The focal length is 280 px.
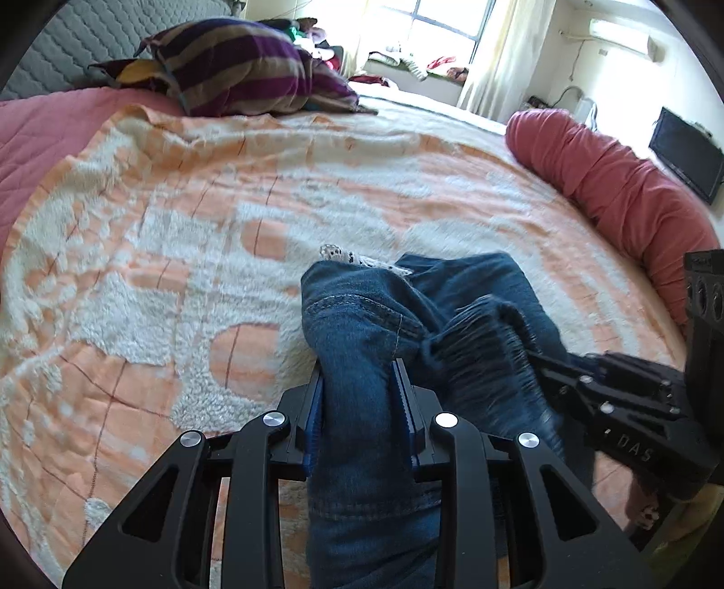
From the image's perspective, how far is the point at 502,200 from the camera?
442 millimetres

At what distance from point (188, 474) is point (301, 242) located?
0.728 ft

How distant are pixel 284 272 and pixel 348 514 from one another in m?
0.182

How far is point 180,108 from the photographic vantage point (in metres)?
0.319

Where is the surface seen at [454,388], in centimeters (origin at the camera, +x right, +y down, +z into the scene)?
(4.4, 4.1, 11.8)

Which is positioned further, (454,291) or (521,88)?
(521,88)

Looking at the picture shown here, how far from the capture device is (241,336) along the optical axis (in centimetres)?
17.4

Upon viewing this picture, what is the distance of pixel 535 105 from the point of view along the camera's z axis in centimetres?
206.1

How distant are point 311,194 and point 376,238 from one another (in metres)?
0.102

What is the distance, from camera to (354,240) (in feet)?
0.877

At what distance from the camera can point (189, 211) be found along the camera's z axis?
0.247 meters

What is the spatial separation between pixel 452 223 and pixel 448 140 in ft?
1.125

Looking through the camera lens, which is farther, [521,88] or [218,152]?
[521,88]

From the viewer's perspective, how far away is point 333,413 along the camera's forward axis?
0.322 ft

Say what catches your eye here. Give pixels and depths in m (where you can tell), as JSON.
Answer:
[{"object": "dark screen", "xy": [685, 153]}, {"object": "purple striped pillow", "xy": [235, 63]}, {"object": "red bolster", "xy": [624, 181]}, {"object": "bright window", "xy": [444, 22]}, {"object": "pants", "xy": [362, 326], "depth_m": 0.126}]

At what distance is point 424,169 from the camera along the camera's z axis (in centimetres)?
43.5

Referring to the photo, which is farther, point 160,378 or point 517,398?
point 160,378

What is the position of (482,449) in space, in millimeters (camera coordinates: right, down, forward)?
(34, 41, 63)
